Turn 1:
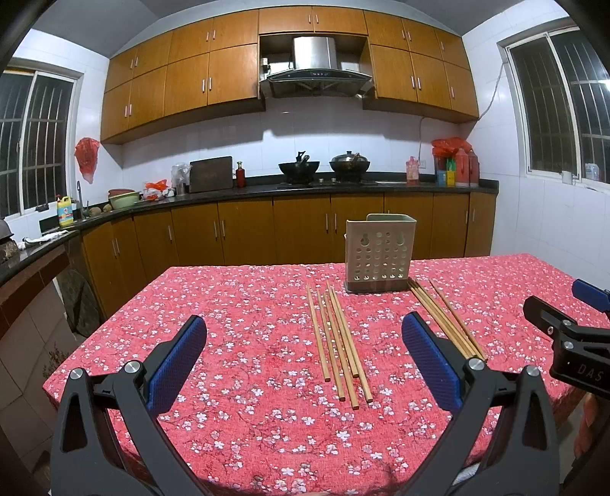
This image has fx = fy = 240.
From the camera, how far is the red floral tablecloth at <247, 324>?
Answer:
0.36m.
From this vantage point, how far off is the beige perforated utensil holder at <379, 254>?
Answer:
0.42m.
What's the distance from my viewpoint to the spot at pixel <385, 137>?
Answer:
1.93m.
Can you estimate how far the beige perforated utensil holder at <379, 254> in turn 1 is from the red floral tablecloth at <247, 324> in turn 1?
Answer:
0.27m.
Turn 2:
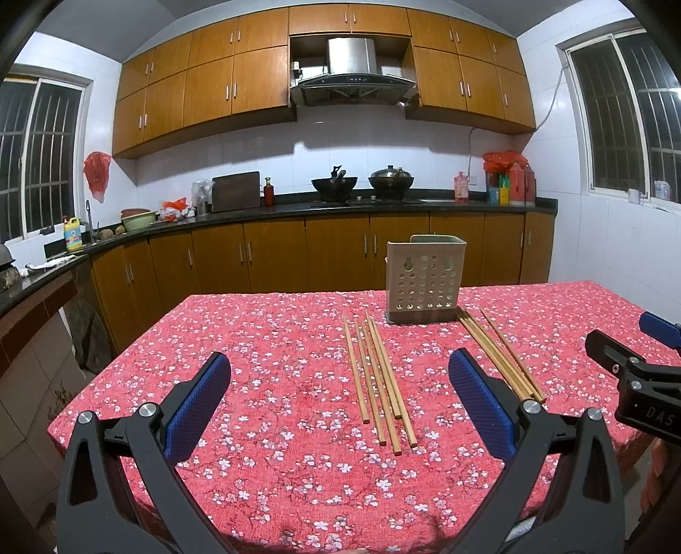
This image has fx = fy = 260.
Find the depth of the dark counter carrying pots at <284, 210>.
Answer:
1.56m.
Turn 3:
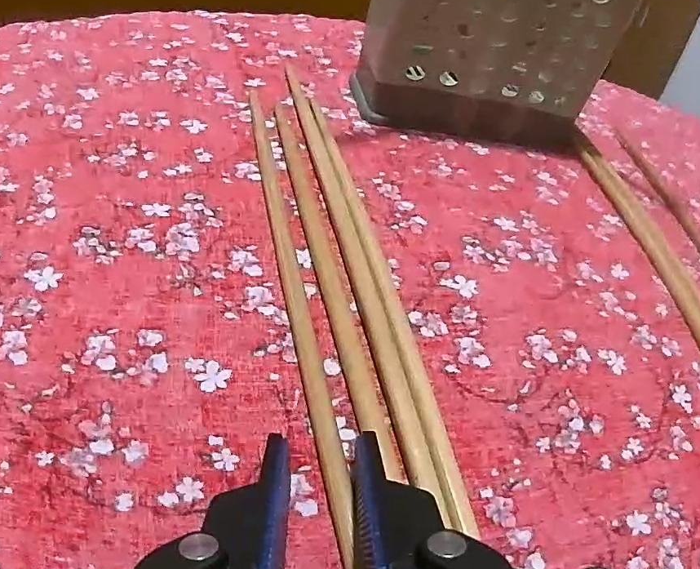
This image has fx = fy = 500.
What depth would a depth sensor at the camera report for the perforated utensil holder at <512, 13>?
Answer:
0.21m.
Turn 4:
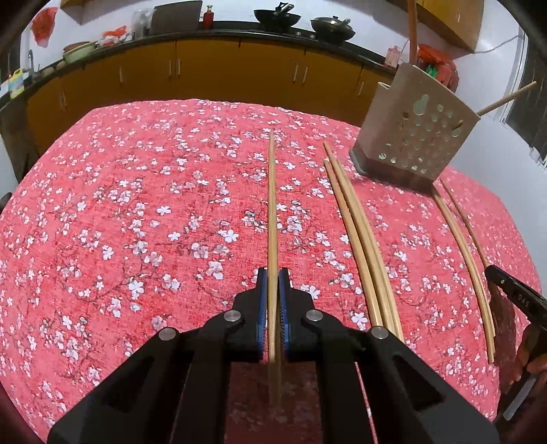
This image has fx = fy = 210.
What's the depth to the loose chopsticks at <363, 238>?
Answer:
0.16m.
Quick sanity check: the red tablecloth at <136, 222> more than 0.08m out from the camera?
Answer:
Yes.
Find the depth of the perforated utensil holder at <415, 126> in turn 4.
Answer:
0.17m.
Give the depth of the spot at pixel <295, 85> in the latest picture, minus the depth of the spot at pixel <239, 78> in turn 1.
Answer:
-0.33m.
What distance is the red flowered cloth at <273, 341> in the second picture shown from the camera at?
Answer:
0.41m.
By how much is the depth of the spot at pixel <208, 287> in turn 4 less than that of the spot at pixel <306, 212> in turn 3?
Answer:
0.07m.
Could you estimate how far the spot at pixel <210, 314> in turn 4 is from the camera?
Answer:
0.11m.
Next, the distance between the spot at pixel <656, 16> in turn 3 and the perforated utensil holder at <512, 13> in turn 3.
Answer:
1.80m.
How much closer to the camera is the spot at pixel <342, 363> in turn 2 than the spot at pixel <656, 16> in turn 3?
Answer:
1.04m.
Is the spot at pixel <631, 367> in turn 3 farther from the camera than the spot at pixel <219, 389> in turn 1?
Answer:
No.
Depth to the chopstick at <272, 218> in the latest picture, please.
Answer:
0.16m.
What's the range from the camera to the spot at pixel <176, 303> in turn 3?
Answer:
0.15m.
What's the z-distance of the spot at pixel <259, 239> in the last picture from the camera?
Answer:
0.15m.
